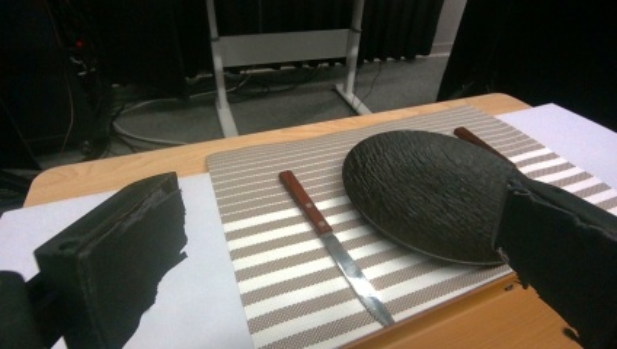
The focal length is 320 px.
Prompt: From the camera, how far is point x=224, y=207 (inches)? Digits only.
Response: 12.9

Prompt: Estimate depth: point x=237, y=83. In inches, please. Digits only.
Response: 79.3

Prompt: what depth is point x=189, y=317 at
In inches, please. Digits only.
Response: 9.3

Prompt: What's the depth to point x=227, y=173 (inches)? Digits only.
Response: 14.6

